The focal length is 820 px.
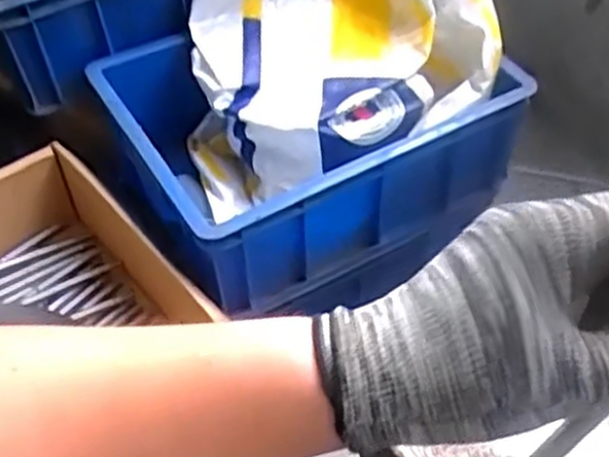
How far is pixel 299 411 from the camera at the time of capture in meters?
0.31

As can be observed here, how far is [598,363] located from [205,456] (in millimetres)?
152

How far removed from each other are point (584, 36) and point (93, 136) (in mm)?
709

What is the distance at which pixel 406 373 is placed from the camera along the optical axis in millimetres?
297

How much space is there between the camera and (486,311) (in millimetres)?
288

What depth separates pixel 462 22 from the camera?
86.9cm

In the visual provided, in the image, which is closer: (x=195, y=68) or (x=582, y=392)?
(x=582, y=392)

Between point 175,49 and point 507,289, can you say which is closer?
point 507,289

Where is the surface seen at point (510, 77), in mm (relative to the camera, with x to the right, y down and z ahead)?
(214, -156, 846)

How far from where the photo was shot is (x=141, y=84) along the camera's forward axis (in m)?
0.91

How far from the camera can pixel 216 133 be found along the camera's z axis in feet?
3.15

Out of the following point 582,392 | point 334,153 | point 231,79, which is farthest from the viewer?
point 231,79

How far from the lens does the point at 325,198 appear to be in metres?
0.79

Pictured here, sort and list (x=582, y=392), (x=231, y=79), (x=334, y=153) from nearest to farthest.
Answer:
(x=582, y=392)
(x=334, y=153)
(x=231, y=79)

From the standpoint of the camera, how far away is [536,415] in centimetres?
29.2

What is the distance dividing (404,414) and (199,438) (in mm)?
80

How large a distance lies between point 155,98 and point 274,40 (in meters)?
0.15

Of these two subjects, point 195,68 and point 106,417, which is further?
point 195,68

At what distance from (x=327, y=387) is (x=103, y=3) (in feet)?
2.16

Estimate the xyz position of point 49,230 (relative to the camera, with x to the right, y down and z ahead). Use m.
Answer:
(-0.283, 0.002, 0.929)

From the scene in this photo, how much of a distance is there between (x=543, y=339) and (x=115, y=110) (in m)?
0.67

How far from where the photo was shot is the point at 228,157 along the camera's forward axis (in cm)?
93.3

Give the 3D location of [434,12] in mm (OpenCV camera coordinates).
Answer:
(141, -232, 890)
